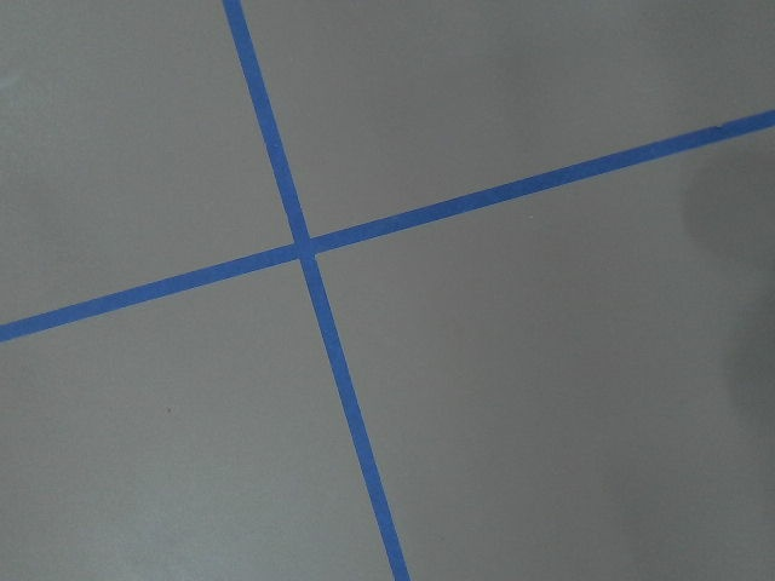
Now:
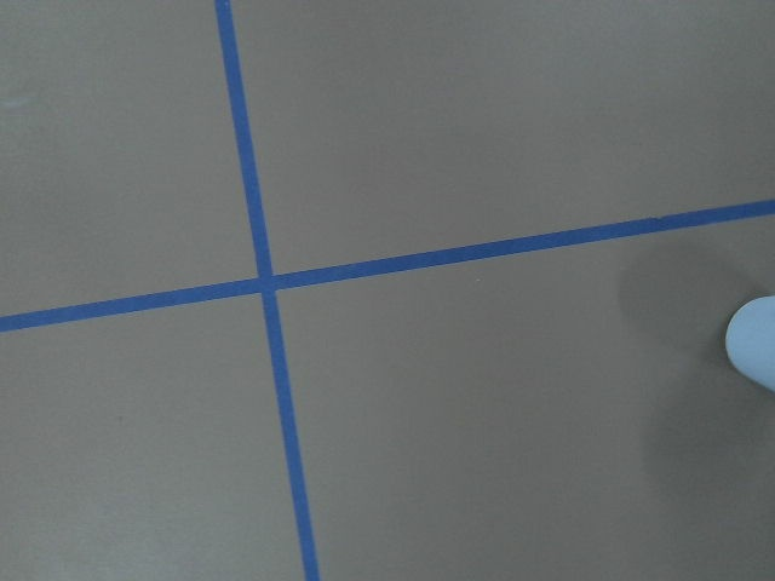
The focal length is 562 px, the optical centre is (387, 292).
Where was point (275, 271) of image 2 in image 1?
[312, 234]
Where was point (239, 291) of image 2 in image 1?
[275, 260]
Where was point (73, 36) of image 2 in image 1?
[55, 0]
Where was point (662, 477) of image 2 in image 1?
[745, 402]
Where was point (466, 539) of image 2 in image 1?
[546, 490]
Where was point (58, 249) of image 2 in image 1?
[75, 239]
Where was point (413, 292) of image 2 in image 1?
[463, 238]
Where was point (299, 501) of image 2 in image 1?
[367, 473]
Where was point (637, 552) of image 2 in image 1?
[724, 482]
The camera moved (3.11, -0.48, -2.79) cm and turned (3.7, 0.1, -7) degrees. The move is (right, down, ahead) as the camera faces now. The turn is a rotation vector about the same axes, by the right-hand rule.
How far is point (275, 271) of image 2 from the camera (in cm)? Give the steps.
In image 1: (312, 234)
Lens distortion: small
With the camera's turn undone = (312, 234) rotated by (-3.7, -0.1, 7) degrees = (317, 262)
Disparity in x = 317 - 275 = 42 px
Pixels from centre = 317 - 387 = -70 px
Depth = (focal length * move right - pixels from centre * move ahead) / disparity = (562 * 3.11 - (-70) * (-2.79)) / 42 = (1747.82 - 195.3) / 42 = 1552.52 / 42 = 37.0 cm
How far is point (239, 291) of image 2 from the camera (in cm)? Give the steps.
In image 1: (275, 260)
Lens distortion: small
With the camera's turn undone = (275, 260) rotated by (-3.7, -0.1, 7) degrees = (277, 283)
Disparity in x = 277 - 239 = 38 px
Pixels from centre = 277 - 387 = -110 px
Depth = (focal length * move right - pixels from centre * move ahead) / disparity = (562 * 3.11 - (-110) * (-2.79)) / 38 = (1747.82 - 306.9) / 38 = 1440.92 / 38 = 37.9 cm
